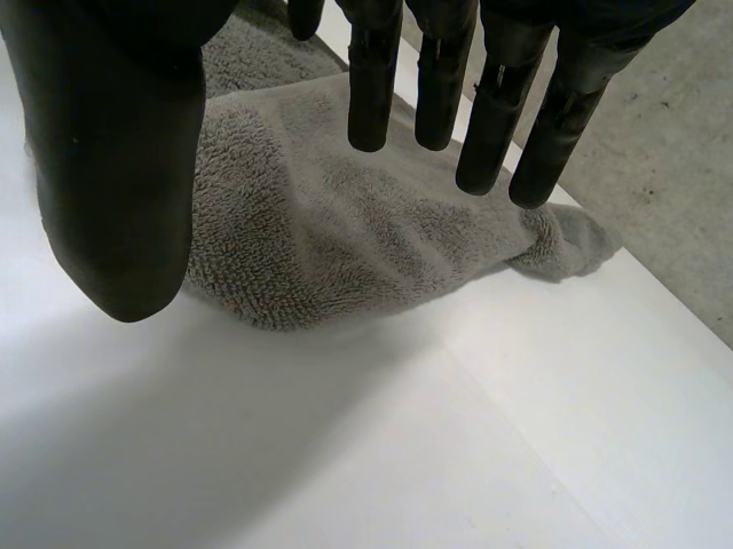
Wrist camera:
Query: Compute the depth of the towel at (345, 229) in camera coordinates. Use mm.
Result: 228 millimeters
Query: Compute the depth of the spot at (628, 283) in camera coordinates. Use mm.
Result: 534 millimeters
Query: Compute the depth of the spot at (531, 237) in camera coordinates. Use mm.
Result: 338 millimeters
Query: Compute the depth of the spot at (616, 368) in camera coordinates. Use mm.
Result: 339 millimeters
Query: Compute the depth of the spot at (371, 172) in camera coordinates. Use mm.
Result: 266 millimeters
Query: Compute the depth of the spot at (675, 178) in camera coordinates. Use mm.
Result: 613 millimeters
